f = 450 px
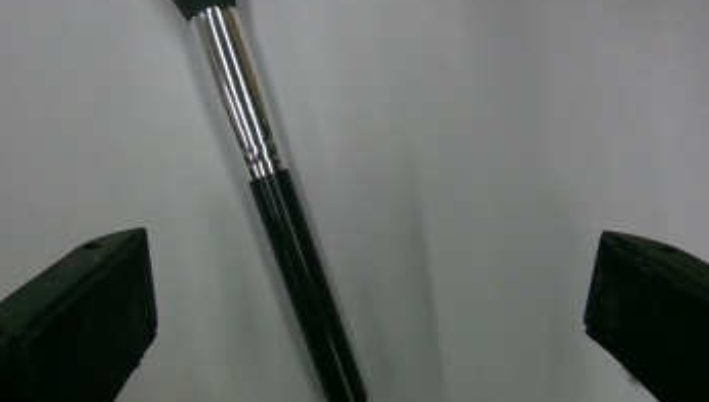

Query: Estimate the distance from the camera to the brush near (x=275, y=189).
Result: That's 11.7 centimeters.
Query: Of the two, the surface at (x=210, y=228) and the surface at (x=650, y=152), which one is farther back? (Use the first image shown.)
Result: The surface at (x=650, y=152) lies farther out.
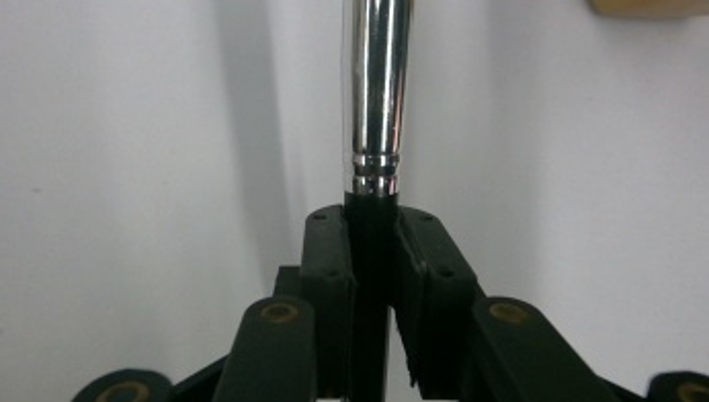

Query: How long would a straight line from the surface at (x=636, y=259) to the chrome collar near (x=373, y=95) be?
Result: The distance is about 14.5 centimeters.
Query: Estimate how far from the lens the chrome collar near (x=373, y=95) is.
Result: Somewhere near 7.7 centimeters.
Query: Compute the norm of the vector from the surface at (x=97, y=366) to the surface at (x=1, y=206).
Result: Around 5.4 centimeters, point to point.
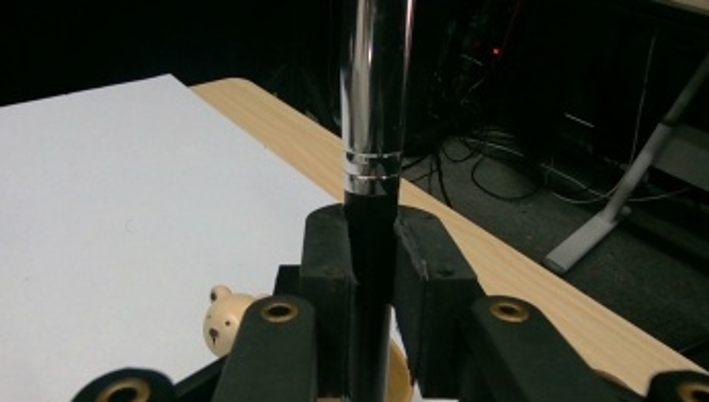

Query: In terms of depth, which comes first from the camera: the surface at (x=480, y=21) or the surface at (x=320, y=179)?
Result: I'd say the surface at (x=320, y=179).
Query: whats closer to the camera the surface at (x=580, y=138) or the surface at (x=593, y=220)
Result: That would be the surface at (x=593, y=220).
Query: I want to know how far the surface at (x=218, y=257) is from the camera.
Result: 31.7 centimeters, roughly.
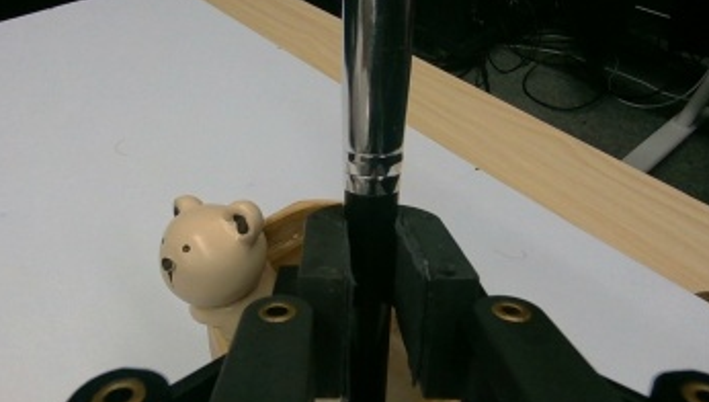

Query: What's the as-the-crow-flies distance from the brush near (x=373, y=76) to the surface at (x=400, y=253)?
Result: Close to 3.3 centimeters.
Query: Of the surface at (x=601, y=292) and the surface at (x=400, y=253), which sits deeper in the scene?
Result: The surface at (x=601, y=292) is more distant.
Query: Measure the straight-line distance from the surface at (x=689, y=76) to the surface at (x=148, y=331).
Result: approx 189.2 centimeters
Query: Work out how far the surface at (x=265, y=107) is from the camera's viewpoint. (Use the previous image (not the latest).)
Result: Depth: 55.0 centimeters.
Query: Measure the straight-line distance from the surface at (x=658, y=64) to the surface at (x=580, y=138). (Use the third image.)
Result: Somewhere around 46.3 centimeters.
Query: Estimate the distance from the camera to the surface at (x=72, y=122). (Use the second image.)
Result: I'd estimate 12.1 centimeters.
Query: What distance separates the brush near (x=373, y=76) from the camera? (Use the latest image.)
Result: That's 7.5 centimeters.
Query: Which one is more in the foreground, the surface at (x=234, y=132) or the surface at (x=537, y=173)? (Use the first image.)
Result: It's the surface at (x=234, y=132).
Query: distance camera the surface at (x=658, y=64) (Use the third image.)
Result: I'd estimate 140.4 centimeters.
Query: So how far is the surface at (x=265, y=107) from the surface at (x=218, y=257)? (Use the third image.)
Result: That's roughly 28.1 centimeters.
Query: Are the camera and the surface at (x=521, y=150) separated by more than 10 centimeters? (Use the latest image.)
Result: Yes
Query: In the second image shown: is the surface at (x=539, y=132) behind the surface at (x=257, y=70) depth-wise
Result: Yes
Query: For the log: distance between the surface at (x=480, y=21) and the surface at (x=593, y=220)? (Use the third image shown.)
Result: 83.3 centimeters
